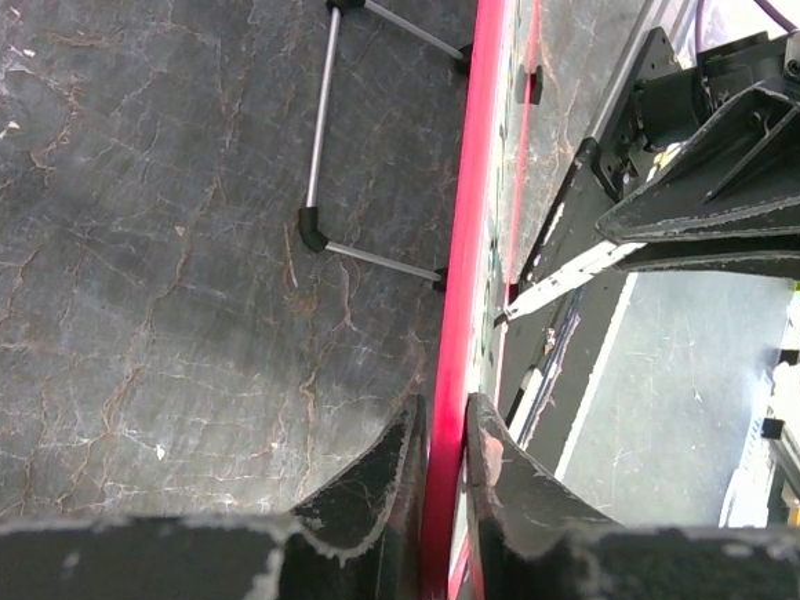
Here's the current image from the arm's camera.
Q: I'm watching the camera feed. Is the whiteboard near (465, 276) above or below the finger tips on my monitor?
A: above
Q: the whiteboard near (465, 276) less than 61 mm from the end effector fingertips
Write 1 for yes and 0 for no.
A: 1
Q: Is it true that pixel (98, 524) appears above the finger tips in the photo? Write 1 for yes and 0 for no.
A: 0
